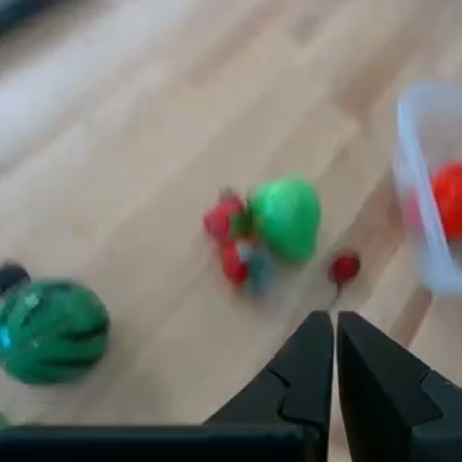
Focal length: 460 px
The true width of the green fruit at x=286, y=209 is 4.7 cm.
